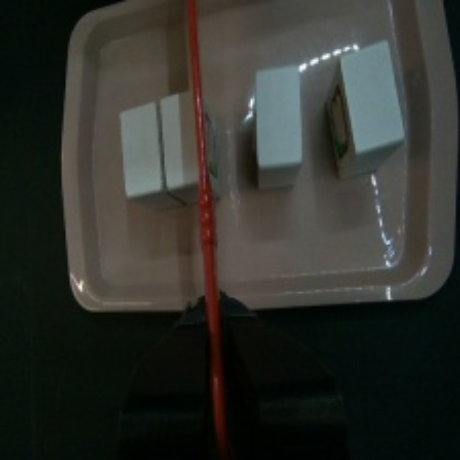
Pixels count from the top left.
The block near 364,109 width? 35 mm
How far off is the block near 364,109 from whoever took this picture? 152 mm
